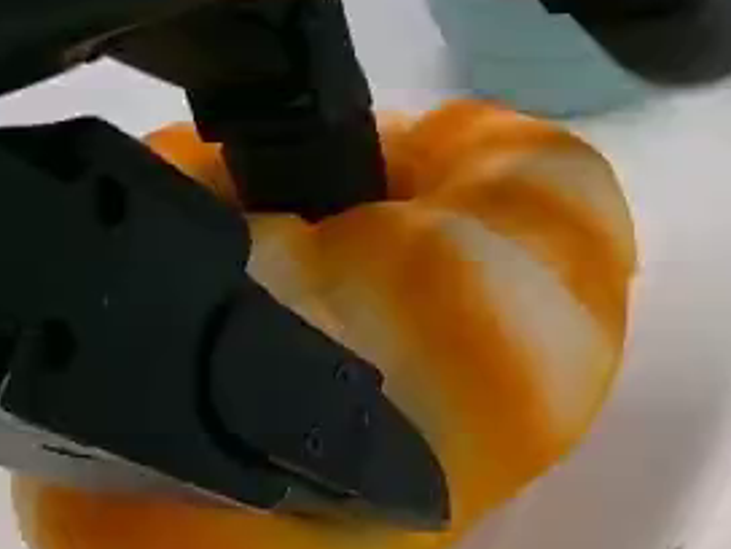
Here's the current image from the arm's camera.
Q1. What distance is point (536, 87) from the camera at? Measure in cm. Tell me briefly.
A1. About 30.1cm from the camera.

Q2. What distance separates point (632, 434) from the camera? Measure in cm. Tell me briefly.
A2. Roughly 22.1cm from the viewpoint.

Q3. How far away does point (675, 310) sit from the point where this was shot? Measure in cm. Tell me briefly.
A3. 24.1cm.

